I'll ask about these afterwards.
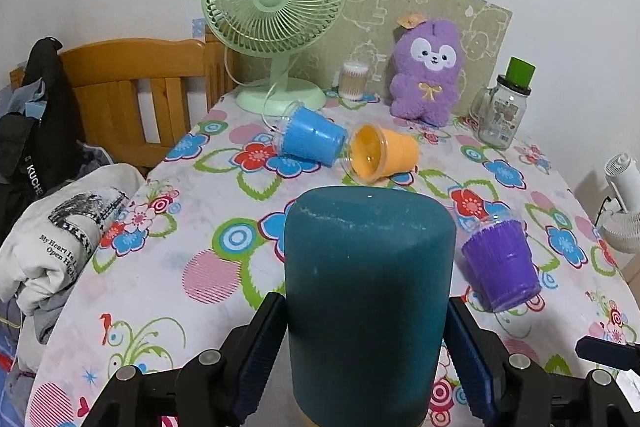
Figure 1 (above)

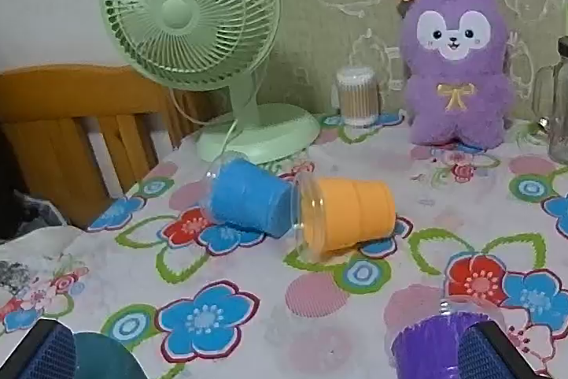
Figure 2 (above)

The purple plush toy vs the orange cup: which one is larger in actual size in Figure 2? The purple plush toy.
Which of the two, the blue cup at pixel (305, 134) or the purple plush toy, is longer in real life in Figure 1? The purple plush toy.
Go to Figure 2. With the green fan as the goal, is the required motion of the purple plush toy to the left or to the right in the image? Left.
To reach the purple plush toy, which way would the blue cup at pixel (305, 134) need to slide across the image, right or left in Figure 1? Right.
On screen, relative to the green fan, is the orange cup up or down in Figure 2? Down.
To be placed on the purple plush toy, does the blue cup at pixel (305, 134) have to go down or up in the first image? Up.
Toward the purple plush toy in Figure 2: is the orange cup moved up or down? Up.
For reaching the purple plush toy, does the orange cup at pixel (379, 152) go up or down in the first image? Up.
